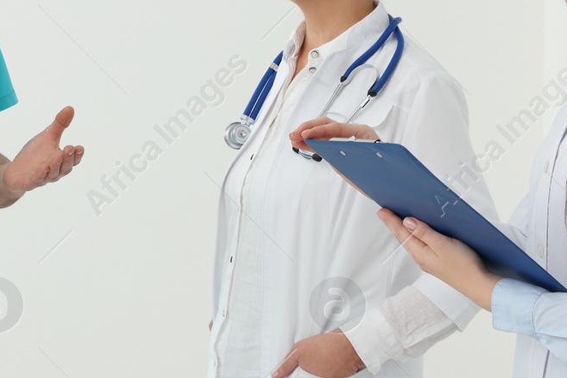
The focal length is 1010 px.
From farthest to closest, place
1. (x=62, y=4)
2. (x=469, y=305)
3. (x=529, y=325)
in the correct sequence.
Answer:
1. (x=62, y=4)
2. (x=469, y=305)
3. (x=529, y=325)

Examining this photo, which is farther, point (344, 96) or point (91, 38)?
point (91, 38)

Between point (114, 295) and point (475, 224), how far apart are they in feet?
7.69

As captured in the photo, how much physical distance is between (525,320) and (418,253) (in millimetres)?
170

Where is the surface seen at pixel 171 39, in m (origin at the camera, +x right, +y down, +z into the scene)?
(-0.37, -0.49, 3.27)

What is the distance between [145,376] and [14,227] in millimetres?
668

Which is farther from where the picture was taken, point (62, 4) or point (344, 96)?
point (62, 4)

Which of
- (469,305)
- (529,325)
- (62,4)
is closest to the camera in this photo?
(529,325)

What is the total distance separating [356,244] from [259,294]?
199 millimetres

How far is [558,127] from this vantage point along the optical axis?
4.50 feet

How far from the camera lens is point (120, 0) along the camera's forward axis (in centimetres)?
324

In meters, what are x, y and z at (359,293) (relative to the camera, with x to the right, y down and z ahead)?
(0.12, 0.17, 1.71)

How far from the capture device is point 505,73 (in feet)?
11.3

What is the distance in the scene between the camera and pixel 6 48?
321 centimetres

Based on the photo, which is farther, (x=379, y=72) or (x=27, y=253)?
(x=27, y=253)

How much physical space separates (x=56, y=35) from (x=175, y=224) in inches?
29.2

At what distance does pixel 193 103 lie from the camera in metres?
3.31

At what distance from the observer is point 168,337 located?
3.40 metres

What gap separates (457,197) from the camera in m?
1.18

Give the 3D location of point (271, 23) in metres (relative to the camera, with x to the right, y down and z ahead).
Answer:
(-0.04, -0.54, 3.29)

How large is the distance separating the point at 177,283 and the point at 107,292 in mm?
238

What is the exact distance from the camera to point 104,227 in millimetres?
3332

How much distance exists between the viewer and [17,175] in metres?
1.66
